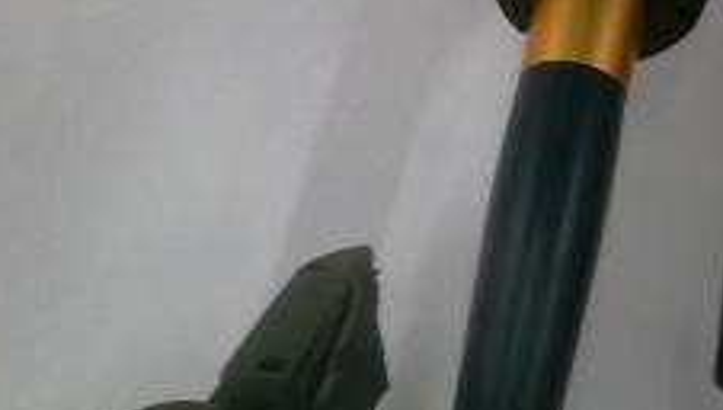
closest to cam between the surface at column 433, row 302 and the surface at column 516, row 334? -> surface at column 516, row 334
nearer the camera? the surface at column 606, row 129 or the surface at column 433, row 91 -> surface at column 606, row 129
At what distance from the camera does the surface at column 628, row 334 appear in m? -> 0.145
